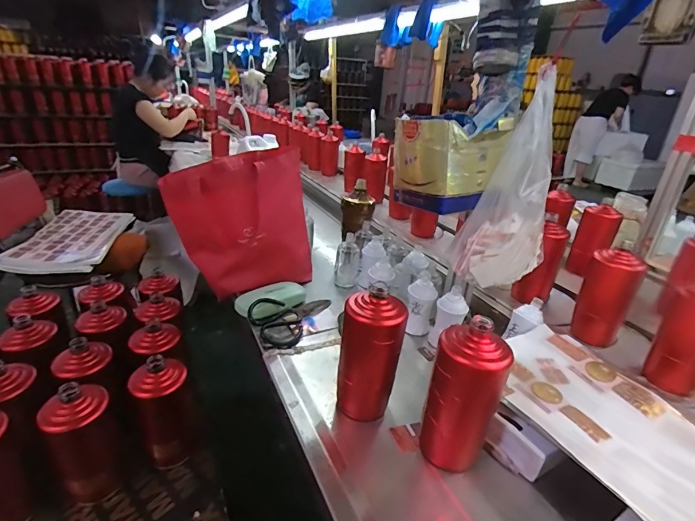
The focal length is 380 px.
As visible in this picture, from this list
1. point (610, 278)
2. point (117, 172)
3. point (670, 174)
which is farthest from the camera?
point (117, 172)

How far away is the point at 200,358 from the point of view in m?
1.659

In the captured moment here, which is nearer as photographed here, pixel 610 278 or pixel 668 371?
pixel 668 371

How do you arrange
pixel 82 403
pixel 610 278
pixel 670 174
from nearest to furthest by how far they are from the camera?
pixel 82 403, pixel 610 278, pixel 670 174

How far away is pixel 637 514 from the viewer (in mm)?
388

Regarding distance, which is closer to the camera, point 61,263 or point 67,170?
point 61,263

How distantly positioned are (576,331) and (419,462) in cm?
43.9

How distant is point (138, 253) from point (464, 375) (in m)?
1.286

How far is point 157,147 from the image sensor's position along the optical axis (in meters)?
1.912

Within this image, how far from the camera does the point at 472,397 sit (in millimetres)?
435

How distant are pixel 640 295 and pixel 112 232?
1.623m

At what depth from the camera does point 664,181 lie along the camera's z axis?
96.5 cm

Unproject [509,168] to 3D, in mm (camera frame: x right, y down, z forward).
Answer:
(247, -141, 584)

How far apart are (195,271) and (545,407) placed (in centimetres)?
171.5

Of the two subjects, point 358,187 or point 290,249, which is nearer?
point 290,249

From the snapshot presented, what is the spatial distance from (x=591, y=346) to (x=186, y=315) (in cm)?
156.0

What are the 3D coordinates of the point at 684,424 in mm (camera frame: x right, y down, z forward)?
(444, 217, 503)

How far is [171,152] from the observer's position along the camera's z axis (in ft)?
6.280

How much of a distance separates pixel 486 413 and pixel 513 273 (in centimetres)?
29.4

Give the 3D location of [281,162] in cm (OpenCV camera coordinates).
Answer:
(-13.2, -19.4, 75.8)

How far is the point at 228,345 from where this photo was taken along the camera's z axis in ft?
5.714

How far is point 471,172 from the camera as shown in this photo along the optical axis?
0.576 meters

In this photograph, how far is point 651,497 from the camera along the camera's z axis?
1.329 ft
